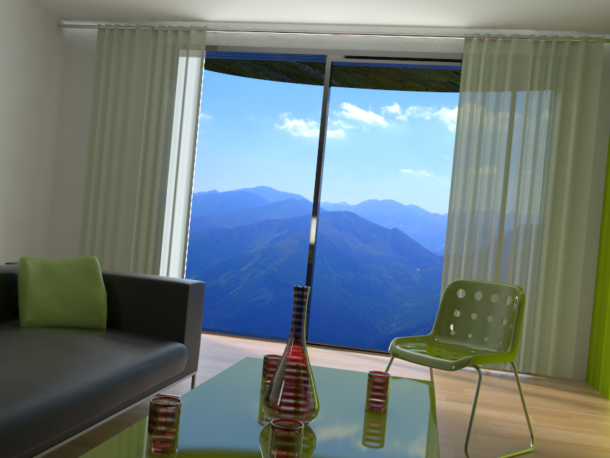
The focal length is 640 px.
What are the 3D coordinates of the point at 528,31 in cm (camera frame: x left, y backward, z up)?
(-172, -497, 152)

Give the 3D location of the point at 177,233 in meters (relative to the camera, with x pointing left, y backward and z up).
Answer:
(1.09, -5.41, -0.04)

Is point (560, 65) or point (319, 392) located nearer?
point (319, 392)

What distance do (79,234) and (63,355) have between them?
343 cm

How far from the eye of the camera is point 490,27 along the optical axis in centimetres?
495

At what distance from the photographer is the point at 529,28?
4909mm

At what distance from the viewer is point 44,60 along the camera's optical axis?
5.51 meters

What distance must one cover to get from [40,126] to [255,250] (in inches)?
246

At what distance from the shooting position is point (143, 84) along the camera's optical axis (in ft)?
18.1

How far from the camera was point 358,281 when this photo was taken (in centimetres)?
1144

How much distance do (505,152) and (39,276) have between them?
3507 millimetres

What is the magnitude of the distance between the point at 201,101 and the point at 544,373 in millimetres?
7987

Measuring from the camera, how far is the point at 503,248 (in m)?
4.93

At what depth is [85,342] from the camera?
2589 mm

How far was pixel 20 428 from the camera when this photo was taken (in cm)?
174

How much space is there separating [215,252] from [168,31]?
6.24 meters

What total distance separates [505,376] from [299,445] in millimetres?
3762

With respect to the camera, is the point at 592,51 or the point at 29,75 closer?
the point at 592,51

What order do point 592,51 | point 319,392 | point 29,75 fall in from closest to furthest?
point 319,392 < point 592,51 < point 29,75

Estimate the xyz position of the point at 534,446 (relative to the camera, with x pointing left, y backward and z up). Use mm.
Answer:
(-1099, -3043, -1038)

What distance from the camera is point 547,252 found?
15.9 ft

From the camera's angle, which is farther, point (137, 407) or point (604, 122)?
point (604, 122)

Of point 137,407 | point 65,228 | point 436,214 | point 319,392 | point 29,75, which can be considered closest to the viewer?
point 319,392
